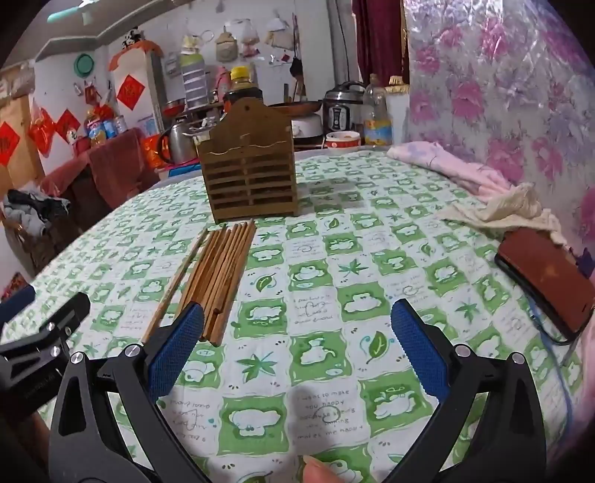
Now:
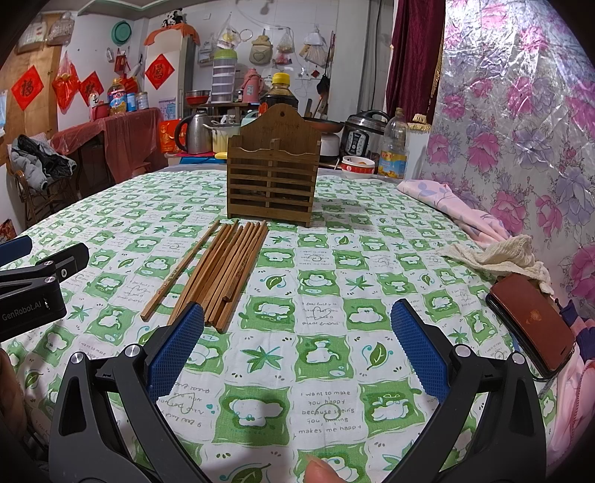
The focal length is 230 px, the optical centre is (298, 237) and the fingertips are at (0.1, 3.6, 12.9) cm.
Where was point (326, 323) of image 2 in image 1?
[319, 318]
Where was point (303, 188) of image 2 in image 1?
[283, 178]
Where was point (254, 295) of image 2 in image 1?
[245, 301]
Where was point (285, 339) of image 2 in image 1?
[278, 342]
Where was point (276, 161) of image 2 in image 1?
[249, 157]
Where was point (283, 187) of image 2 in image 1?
[262, 181]
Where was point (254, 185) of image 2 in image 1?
[233, 186]
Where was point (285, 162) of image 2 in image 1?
[258, 156]
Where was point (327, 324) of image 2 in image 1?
[321, 319]
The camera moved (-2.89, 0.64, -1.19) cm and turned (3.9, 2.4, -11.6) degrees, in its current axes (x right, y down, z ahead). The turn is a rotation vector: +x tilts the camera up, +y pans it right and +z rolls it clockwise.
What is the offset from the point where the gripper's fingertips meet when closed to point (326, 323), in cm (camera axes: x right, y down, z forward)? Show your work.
Same point in image 1: (319, 318)
Lens distortion: small
Corrected for the turn = (319, 318) rotated by (-3.9, -2.4, 11.6) degrees = (291, 338)
Parallax in x = 291 − 326 = -35 px
Pixels from centre = 291 − 298 = -7 px
Depth = (focal length × move right − pixels from centre × move ahead) / parallax = (230 × (-2.89) − (-7) × (-1.19)) / (-35) = (-664.7 − 8.33) / (-35) = -673.03 / (-35) = 19.2 cm
Right of the camera ≈ 2.5 cm
Down from the camera ≈ 7.6 cm
Offset = (right, down, depth) − fingertips = (2.5, 7.6, 19.2) − (0.1, 3.6, 12.9) = (2.4, 4.0, 6.3) cm
Would closing now pinch that exact spot? no
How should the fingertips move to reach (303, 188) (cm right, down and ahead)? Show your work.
Same point in image 1: (283, 178)
Lens distortion: small
Corrected for the turn = (283, 178) rotated by (-3.9, -2.4, 11.6) degrees = (284, 191)
Parallax in x = 284 − 303 = -19 px
Pixels from centre = 284 − 298 = -14 px
Depth = (focal length × move right − pixels from centre × move ahead) / parallax = (230 × (-2.89) − (-14) × (-1.19)) / (-19) = (-664.7 − 16.66) / (-19) = -681.36 / (-19) = 35.9 cm
Right of the camera ≈ 0.9 cm
Down from the camera ≈ -7.8 cm
Offset = (right, down, depth) − fingertips = (0.9, -7.8, 35.9) − (0.1, 3.6, 12.9) = (0.8, -11.4, 23.0) cm
Would closing now pinch that exact spot? no
